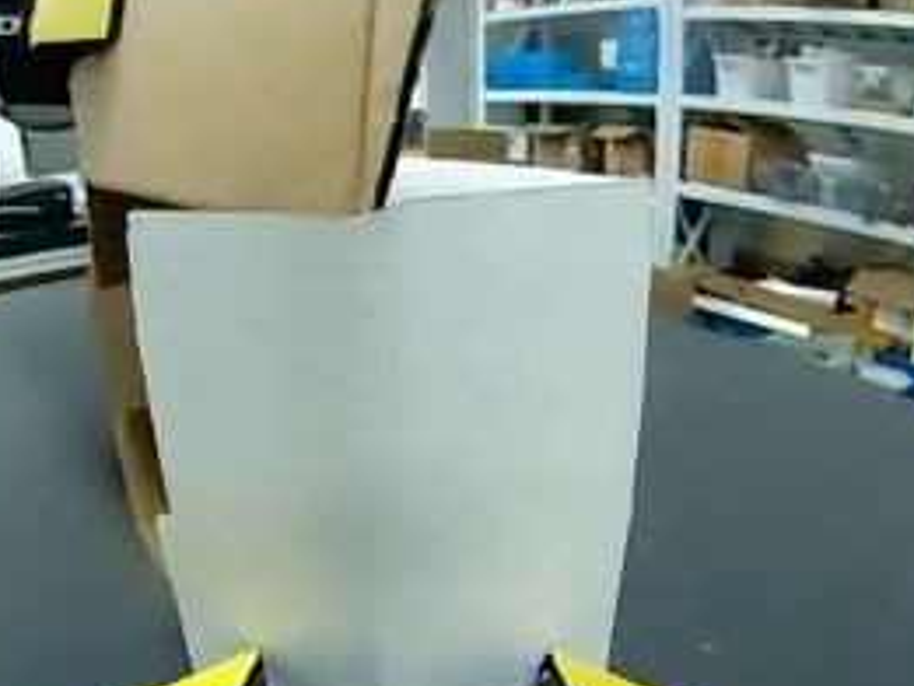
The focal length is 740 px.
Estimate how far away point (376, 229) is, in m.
0.075
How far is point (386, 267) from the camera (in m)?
0.077
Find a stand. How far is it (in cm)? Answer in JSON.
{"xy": [386, 509], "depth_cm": 8.5}
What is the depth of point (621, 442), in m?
0.108
